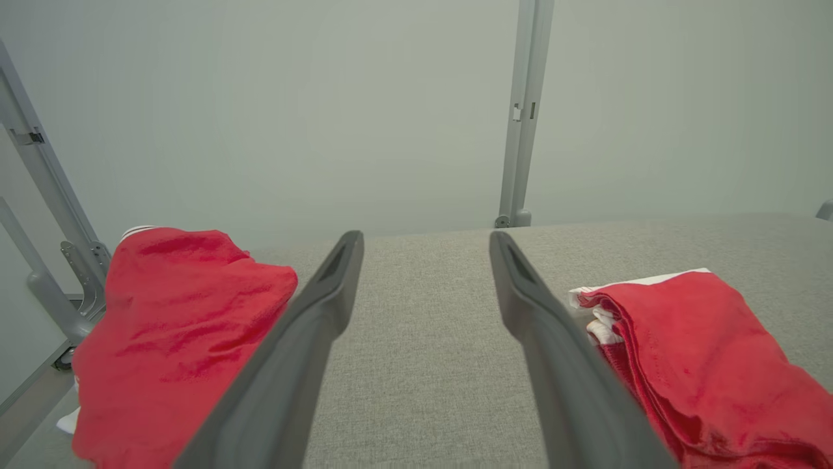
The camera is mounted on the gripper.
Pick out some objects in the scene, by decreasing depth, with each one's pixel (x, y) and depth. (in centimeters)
red folded cloth: [185, 312], 25.8 cm
red folded cloth: [719, 390], 20.0 cm

